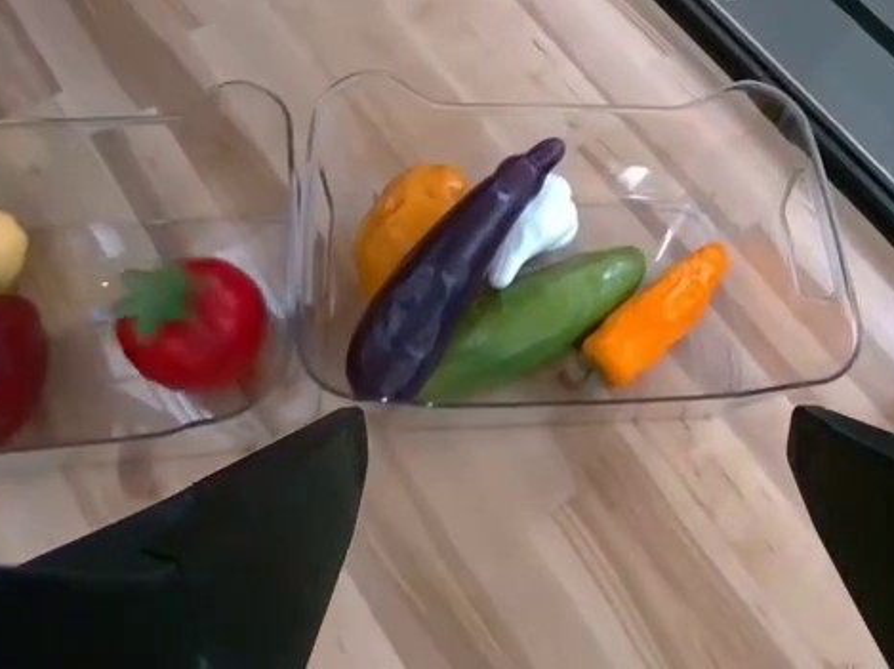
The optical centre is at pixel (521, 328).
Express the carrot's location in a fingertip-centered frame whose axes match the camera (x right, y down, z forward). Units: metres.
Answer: (0.064, -0.029, 0.246)
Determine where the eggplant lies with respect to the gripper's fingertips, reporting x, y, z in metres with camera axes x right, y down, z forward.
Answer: (-0.050, -0.048, 0.193)
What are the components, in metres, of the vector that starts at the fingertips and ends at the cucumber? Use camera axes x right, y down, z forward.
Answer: (-0.011, -0.025, 0.230)
